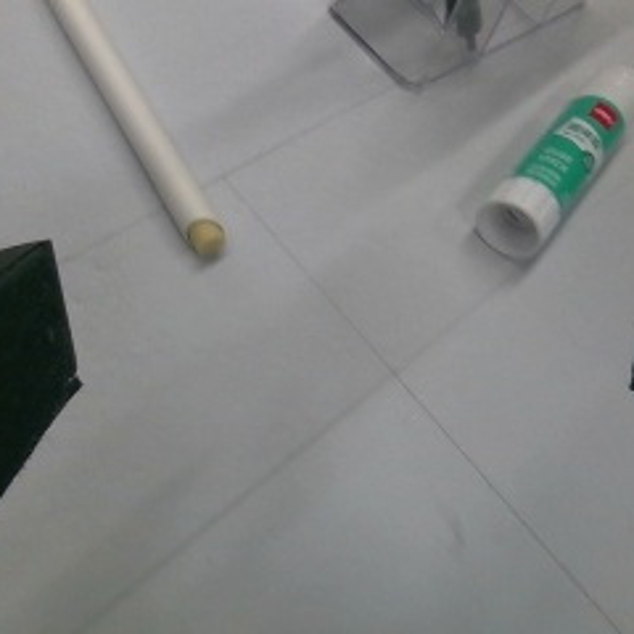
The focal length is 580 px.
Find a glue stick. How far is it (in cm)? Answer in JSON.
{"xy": [527, 207], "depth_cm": 19.0}
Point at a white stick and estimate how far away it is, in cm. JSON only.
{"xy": [175, 186], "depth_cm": 18.7}
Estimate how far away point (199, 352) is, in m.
0.177
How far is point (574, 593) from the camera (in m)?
0.165
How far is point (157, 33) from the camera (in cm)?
22.9
